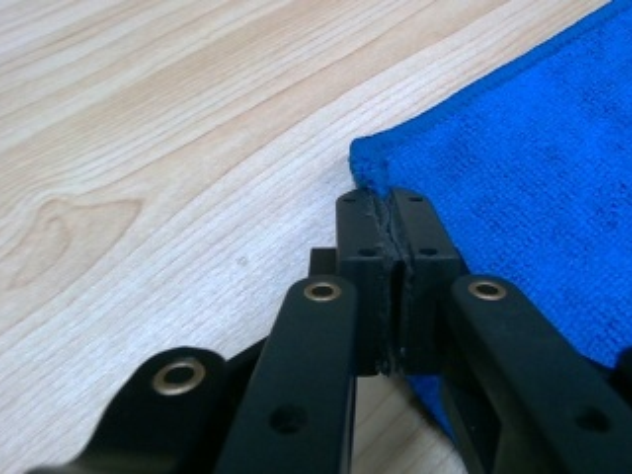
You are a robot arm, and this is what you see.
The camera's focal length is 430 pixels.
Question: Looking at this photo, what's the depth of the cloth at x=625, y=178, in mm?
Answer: Around 114 millimetres.

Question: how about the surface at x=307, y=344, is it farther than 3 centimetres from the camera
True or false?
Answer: True.

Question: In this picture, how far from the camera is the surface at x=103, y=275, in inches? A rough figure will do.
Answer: Looks like 4 inches.

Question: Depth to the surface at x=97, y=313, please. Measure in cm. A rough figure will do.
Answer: 11 centimetres from the camera.

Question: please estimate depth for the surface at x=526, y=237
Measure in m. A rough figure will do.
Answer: Around 0.10 metres.

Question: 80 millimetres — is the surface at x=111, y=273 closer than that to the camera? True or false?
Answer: False.

